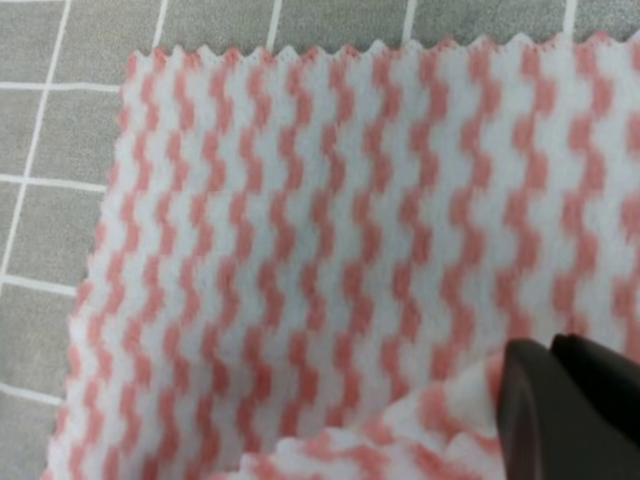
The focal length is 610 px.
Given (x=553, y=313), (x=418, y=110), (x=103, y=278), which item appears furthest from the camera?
(x=103, y=278)

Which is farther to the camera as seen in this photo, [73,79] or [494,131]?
[73,79]

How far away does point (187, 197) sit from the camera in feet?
0.69

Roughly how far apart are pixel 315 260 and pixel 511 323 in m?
0.06

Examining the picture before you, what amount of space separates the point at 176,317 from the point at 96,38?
0.386 ft

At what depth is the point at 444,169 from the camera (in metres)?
0.18

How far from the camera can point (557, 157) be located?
0.565 feet

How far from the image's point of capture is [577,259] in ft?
0.54

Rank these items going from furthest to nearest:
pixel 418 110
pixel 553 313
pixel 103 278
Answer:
1. pixel 103 278
2. pixel 418 110
3. pixel 553 313

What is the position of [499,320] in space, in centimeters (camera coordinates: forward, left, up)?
(17.0, -5.3, -1.7)

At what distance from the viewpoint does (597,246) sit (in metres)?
0.17

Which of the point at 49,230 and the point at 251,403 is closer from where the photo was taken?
the point at 251,403

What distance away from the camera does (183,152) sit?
21.4 cm

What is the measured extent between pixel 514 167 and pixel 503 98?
22mm

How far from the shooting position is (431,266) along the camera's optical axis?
17.8 centimetres

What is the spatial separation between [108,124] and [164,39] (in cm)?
3.8

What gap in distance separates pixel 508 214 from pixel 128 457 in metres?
0.14

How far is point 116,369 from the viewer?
20.8 cm

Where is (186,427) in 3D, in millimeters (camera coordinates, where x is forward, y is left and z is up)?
(196, 39, -55)

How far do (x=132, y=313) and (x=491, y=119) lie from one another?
13.2 centimetres

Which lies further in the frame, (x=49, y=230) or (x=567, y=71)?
(x=49, y=230)

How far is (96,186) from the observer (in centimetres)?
22.6

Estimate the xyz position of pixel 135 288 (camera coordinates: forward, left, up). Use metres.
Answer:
(0.210, 0.060, -0.011)
